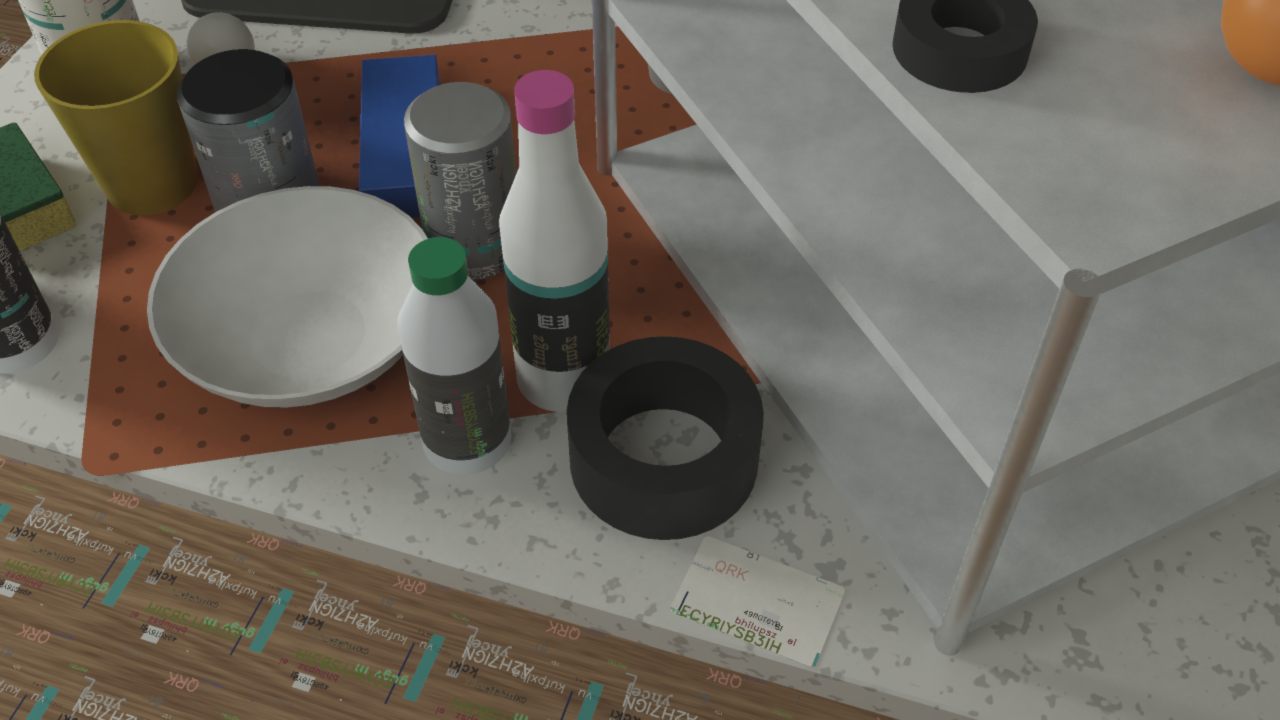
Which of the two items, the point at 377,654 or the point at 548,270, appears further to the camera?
the point at 377,654

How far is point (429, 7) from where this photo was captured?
1091 millimetres

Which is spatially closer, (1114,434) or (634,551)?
(1114,434)

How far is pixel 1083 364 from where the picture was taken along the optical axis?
0.673 metres

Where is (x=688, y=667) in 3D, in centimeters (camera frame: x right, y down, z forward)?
(6.3, 39.9, 175.9)

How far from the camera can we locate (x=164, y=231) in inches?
37.20

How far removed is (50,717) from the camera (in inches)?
67.53

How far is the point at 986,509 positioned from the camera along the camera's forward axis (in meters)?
0.636

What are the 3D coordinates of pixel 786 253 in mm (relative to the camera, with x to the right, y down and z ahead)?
(99, -72, 914)

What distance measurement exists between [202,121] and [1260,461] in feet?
2.236

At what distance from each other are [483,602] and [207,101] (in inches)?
42.34

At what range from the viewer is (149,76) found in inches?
37.23

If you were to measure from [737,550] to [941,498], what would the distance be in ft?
0.404

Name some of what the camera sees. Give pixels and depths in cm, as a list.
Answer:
- bottle [453,361]: 73.3 cm

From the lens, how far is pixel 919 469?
0.803 meters

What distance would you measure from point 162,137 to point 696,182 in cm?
36.4

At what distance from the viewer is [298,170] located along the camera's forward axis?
0.914 metres

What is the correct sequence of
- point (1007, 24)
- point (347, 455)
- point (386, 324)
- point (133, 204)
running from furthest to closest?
point (133, 204) → point (386, 324) → point (347, 455) → point (1007, 24)
